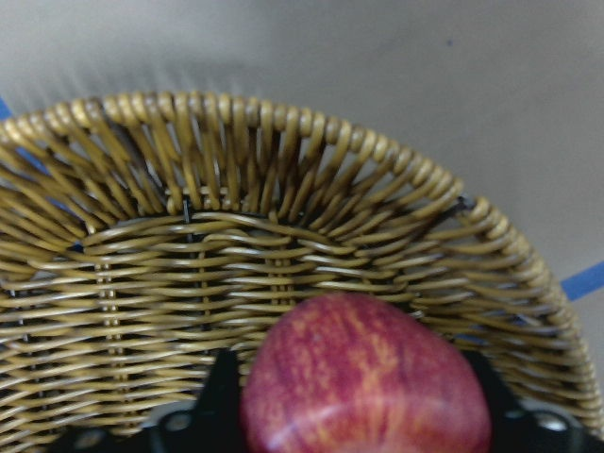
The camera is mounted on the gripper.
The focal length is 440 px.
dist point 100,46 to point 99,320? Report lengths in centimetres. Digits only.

8.6

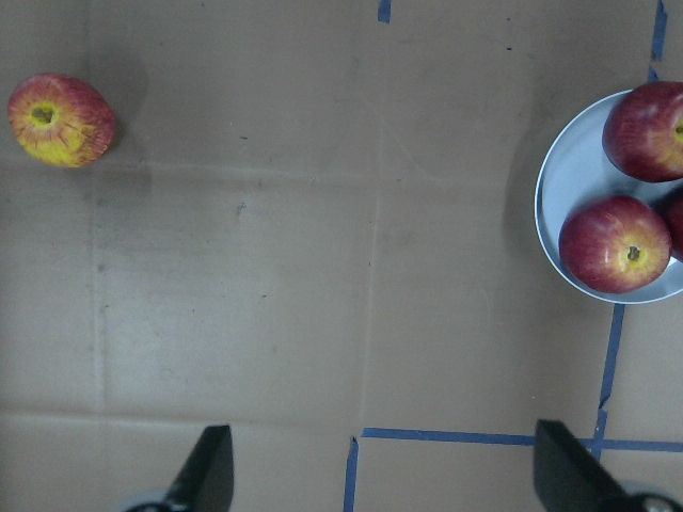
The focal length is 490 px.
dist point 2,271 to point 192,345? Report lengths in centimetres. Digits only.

18.3

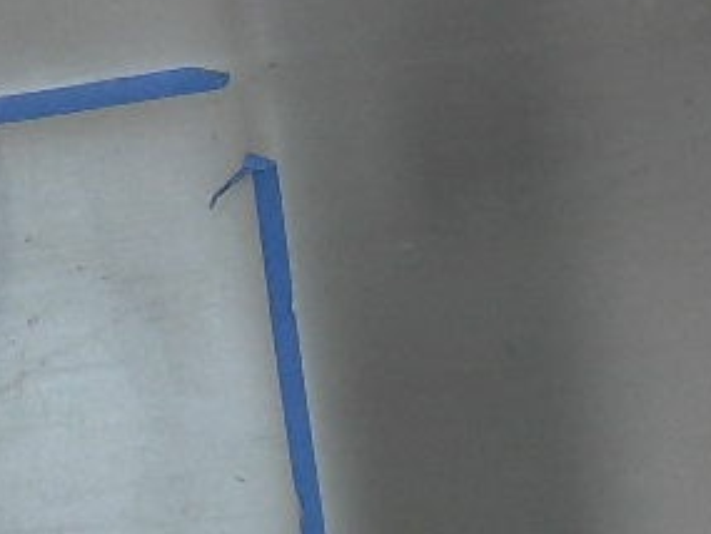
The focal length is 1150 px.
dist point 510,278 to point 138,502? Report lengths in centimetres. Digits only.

17.2

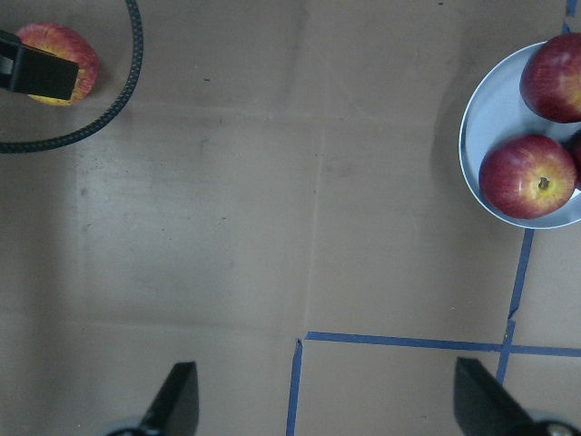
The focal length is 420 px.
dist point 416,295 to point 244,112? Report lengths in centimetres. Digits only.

27.2

